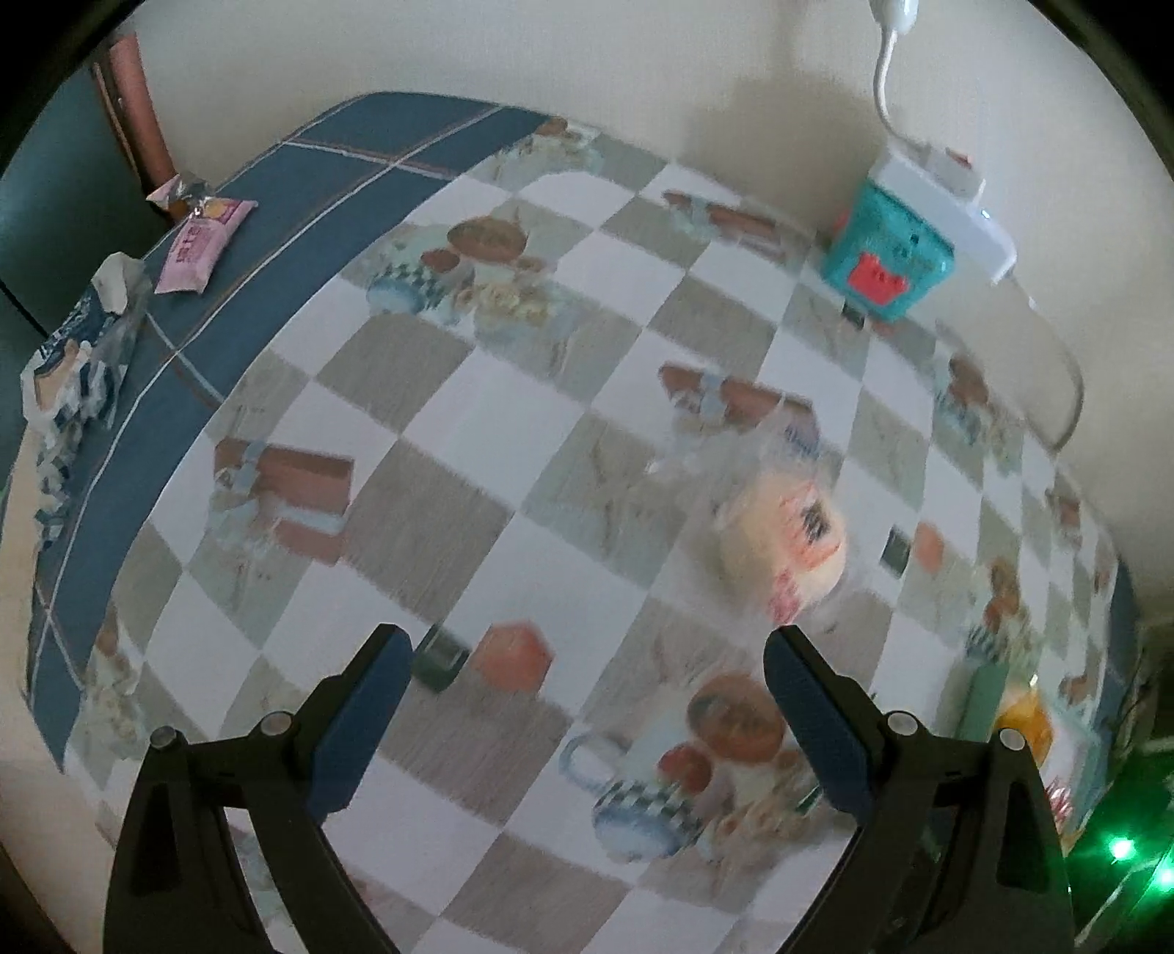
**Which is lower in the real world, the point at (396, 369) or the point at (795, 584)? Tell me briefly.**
The one that's lower is the point at (396, 369).

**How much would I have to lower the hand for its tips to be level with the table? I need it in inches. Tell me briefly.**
The tool tip's height over the table is 2.1 inches.

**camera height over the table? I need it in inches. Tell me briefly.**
The lens's height over the table is 7.4 inches.

